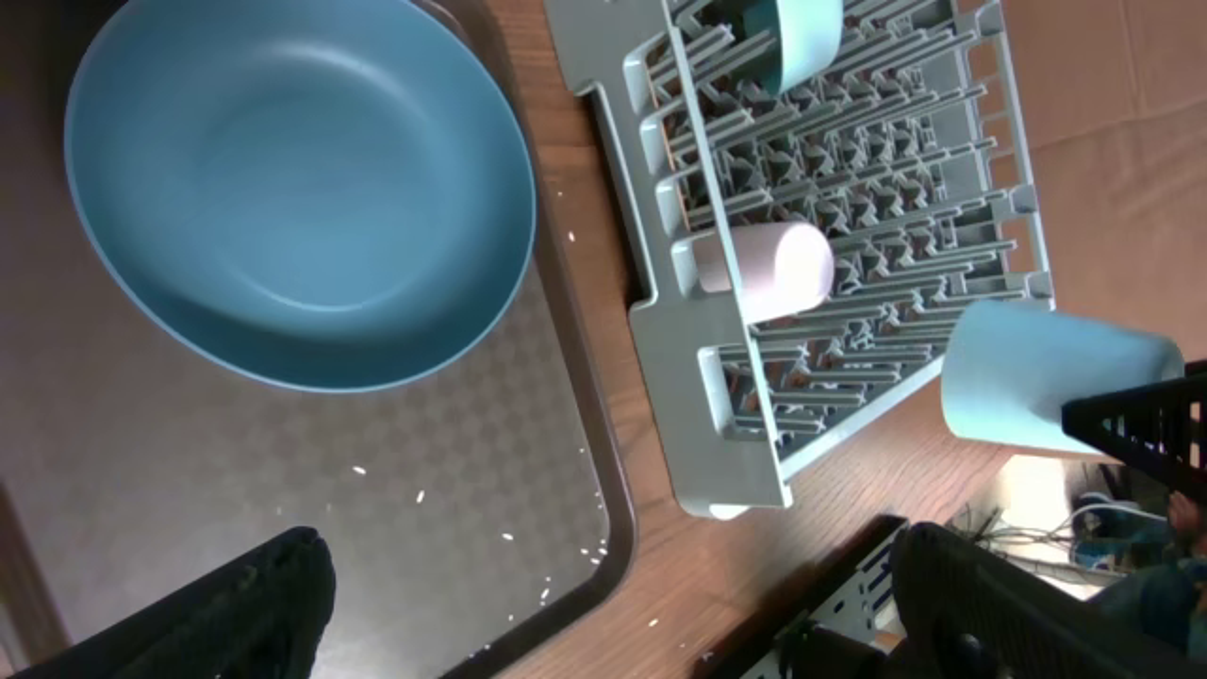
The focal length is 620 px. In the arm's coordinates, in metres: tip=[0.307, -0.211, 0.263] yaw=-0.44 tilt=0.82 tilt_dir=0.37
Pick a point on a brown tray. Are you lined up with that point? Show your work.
Brown tray: at (170, 461)
Spot straight below the gripper: (288, 446)
Offset right in the image ≈ -0.049 m
Offset up in the image ≈ -0.006 m
Image right, in the arm's axes = (cos(yaw), sin(yaw)) = (cos(-0.44), sin(-0.44)) = (0.905, -0.426)
Image up, in the arm's axes = (-sin(yaw), cos(yaw)) = (0.426, 0.905)
Move = offset right × image right + offset up × image up = -0.049 × (0.905, -0.426) + (-0.006) × (0.426, 0.905) = (-0.047, 0.015) m
Target = tip + move = (0.307, -0.211) + (-0.047, 0.015) = (0.260, -0.196) m
Distance to move = √((-0.047)² + 0.015²) = 0.049 m
Lined up (within 0.02 m)? 0.049 ≥ 0.02, so no
